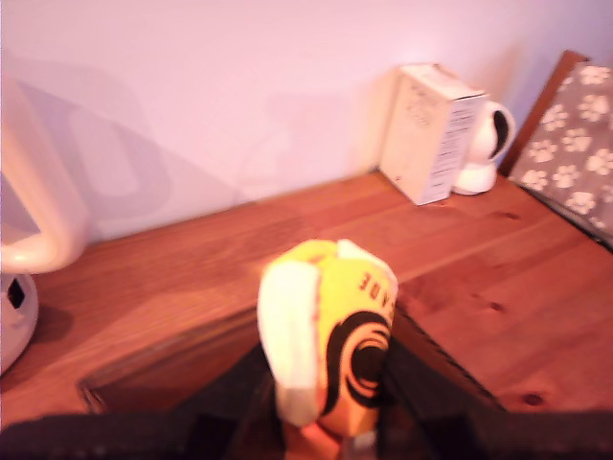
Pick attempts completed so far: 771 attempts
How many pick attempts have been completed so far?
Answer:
771 attempts
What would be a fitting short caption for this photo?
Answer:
Robot gripper above a wooden table
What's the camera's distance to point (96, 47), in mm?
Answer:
346 mm.
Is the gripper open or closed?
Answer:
It is closed around an object.
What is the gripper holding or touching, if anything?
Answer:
It is holding a crumpled yellow and white wrapper or packet with a black swirl on it.
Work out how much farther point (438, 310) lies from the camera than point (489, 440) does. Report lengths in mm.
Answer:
385 mm.
